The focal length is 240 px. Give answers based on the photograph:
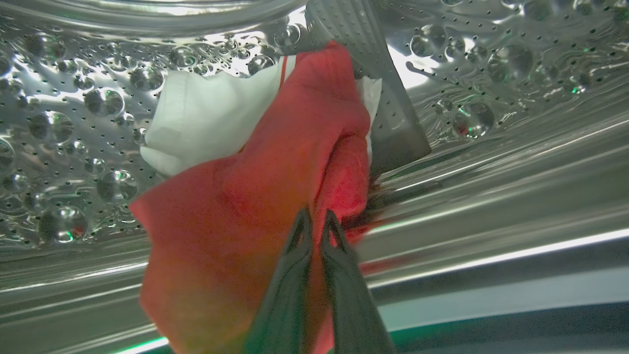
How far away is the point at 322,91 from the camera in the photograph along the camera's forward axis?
0.147 meters

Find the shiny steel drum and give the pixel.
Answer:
(73, 123)

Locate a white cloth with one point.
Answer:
(196,118)
